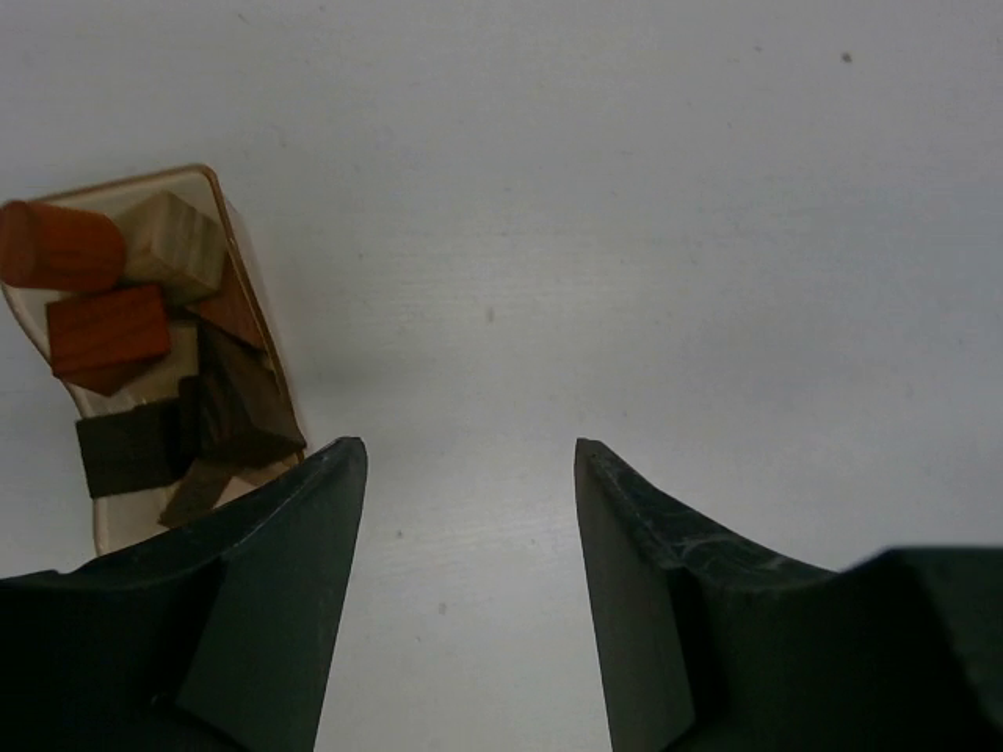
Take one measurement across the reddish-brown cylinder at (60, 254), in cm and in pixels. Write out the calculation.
Physical size: about 2.7 cm
Edges: (58, 288), (64, 209)
Apparent size = sqrt((64 - 58)^2 + (288 - 209)^2) = 79 px
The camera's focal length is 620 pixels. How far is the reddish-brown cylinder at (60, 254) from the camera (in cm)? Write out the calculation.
Depth = focal length * physical size / apparent size = 620 * 2.7 / 79 = 21.2 cm
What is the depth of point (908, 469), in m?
0.366
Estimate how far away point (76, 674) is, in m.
0.053
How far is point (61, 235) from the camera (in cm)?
20.5
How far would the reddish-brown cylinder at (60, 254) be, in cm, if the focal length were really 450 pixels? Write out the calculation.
Depth = focal length * physical size / apparent size = 450 * 2.7 / 79 = 15.4 cm
